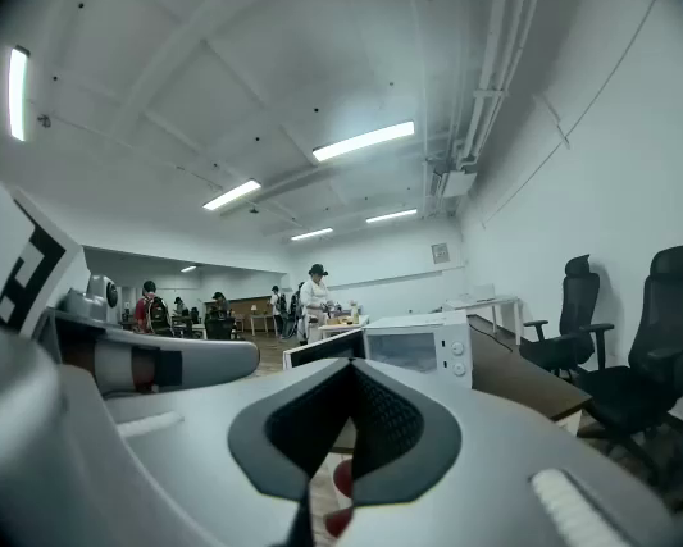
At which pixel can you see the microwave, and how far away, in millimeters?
[411,347], 910 millimeters

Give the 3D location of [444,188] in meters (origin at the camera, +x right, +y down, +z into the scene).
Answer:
(1.937, -1.613, 3.214)

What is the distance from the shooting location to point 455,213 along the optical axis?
486.0 centimetres

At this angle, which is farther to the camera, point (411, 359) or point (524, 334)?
point (524, 334)

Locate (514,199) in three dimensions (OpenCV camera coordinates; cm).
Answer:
(230.2, -99.2, 193.1)

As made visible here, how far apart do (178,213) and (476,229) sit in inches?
266.10

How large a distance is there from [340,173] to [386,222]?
2.52 metres

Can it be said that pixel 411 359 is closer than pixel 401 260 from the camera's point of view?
Yes

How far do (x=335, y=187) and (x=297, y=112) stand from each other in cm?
195.0

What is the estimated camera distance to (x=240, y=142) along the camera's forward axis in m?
2.58

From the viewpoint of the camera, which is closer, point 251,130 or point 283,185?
point 251,130

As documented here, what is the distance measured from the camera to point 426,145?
7.350 feet

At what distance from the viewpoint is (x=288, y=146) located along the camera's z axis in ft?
9.32

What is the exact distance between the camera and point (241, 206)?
425.8 centimetres

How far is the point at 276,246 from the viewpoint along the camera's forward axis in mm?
6269

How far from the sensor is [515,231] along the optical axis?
208.6 cm

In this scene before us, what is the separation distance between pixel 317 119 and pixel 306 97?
0.39 m

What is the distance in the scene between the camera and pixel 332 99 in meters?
2.02
